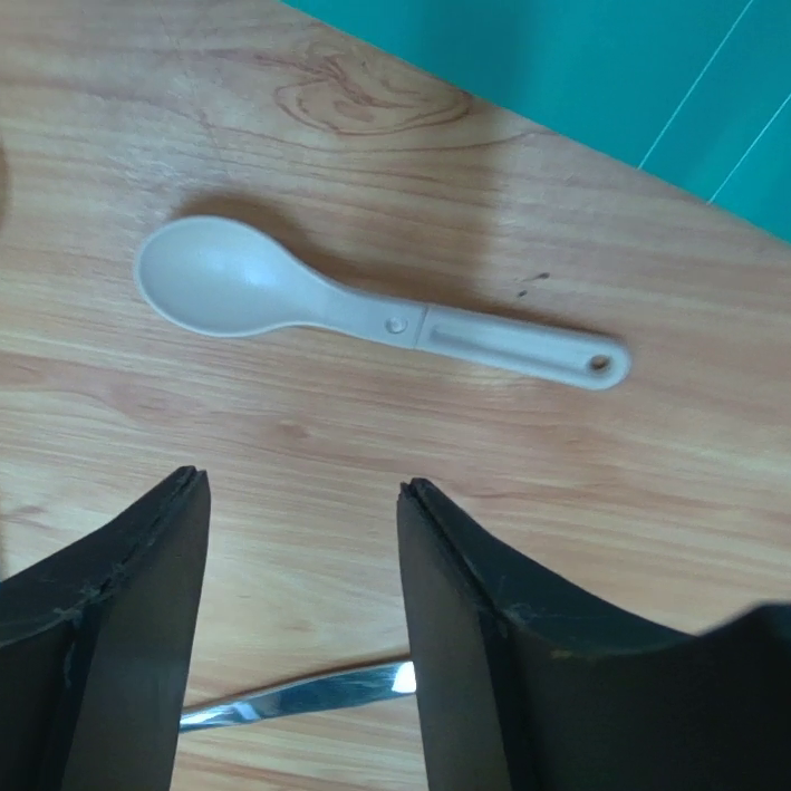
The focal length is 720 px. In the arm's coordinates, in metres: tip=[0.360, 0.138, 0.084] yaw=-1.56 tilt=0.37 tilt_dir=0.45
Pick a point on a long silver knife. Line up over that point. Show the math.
Long silver knife: at (380, 682)
Where the gripper would land: (342, 337)
Offset right in the picture ≈ 0.018 m
Offset up in the picture ≈ -0.147 m
Picture right, in the arm's axes = (cos(yaw), sin(yaw)) = (cos(-1.56), sin(-1.56)) = (0.011, -1.000)
Picture up, in the arm's axes = (-sin(yaw), cos(yaw)) = (1.000, 0.011)
Move = offset right × picture right + offset up × picture up = 0.018 × (0.011, -1.000) + (-0.147) × (1.000, 0.011) = (-0.147, -0.020) m
New position = tip + move = (0.360, 0.138) + (-0.147, -0.020) = (0.213, 0.118) m
Distance to move = √((-0.147)² + (-0.020)²) = 0.148 m
Already lined up (within 0.02 m)? 0.148 ≥ 0.02, so no
